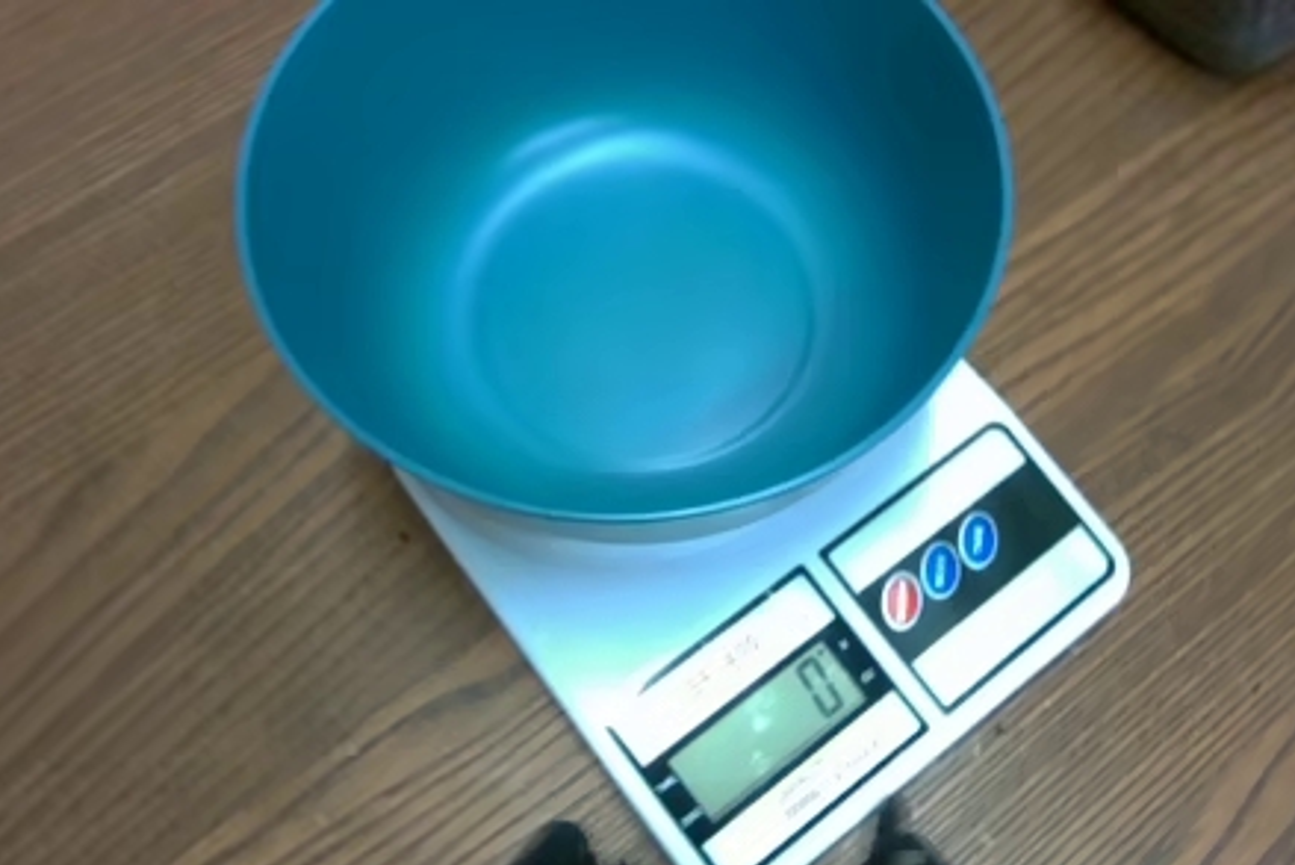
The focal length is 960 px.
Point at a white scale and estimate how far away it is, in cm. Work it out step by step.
Position in the image: (777, 653)
Endpoints: (561, 703), (991, 391)
Size in the image = sqrt((991 - 561)^2 + (703 - 391)^2) = 531 px
Physical size: about 15.0 cm
Distance from the camera = focal length * physical size / size in the image = 960 * 15.0 / 531 = 27.1 cm
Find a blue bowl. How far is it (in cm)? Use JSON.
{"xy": [626, 216], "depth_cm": 27.2}
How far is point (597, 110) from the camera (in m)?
0.271
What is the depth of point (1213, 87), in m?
0.348
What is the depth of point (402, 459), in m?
0.182
